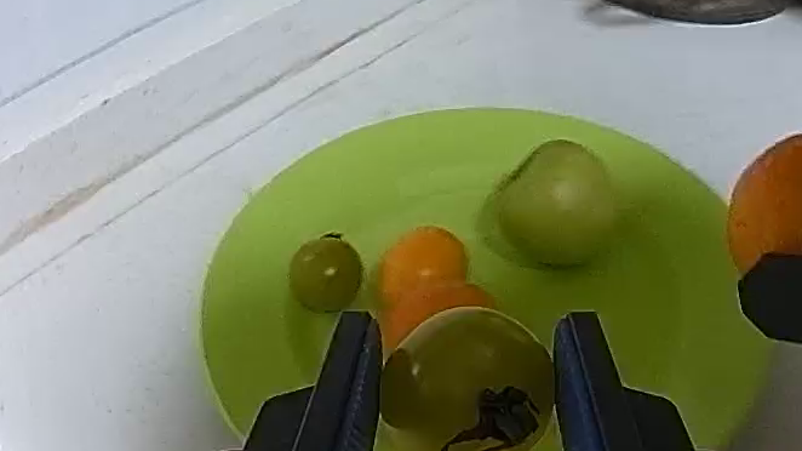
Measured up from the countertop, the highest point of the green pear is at 5.1cm.
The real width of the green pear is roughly 4.8cm.
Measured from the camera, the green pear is 28.3cm away.
